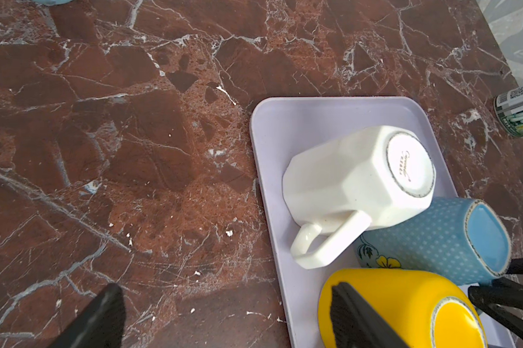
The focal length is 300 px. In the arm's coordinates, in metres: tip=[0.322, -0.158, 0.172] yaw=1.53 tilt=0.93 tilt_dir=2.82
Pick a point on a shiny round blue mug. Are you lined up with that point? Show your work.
Shiny round blue mug: pixel (453, 241)
Where the gripper would land if it went straight down: (153, 283)
Error right in the image ≈ 0.212 m
Error up in the image ≈ 0.027 m
Image right, in the arm's axes = (cos(yaw), sin(yaw)) = (cos(1.53), sin(1.53)) = (0.041, 0.999)
Image up, in the arm's axes = (-sin(yaw), cos(yaw)) = (-0.999, 0.041)
Move = error right × image right + error up × image up = 0.212 × (0.041, 0.999) + 0.027 × (-0.999, 0.041) = (-0.018, 0.213) m
Goal = tip + move = (0.322, -0.158) + (-0.018, 0.213) = (0.304, 0.055) m
Length of the move = √((-0.018)² + 0.213²) = 0.214 m
Lined up (within 0.02 m)? 0.214 ≥ 0.02, so no
